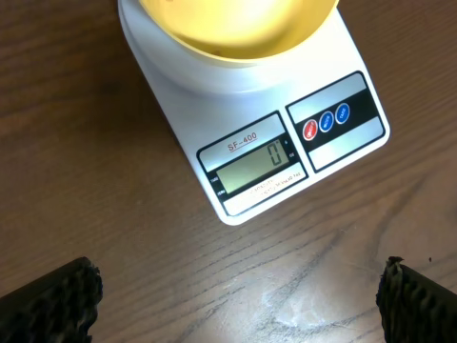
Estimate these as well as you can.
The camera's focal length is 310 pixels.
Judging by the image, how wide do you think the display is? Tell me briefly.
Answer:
Approximately 18 millimetres.
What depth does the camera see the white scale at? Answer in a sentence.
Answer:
It's about 226 millimetres away.
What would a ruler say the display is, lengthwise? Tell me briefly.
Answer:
close to 50 millimetres
